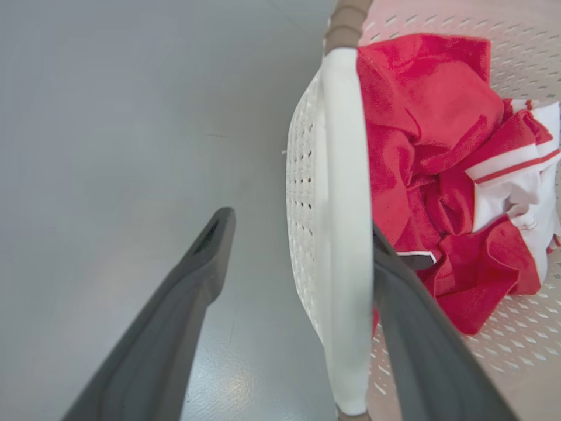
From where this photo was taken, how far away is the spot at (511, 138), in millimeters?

163 millimeters.

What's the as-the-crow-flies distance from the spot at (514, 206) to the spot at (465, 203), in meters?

0.031 meters.

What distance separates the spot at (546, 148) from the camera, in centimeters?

16.6 centimeters.

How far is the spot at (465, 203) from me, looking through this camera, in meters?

0.187 meters.

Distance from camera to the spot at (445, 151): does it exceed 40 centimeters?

Nope.

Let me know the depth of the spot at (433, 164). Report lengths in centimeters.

17.7 centimeters.

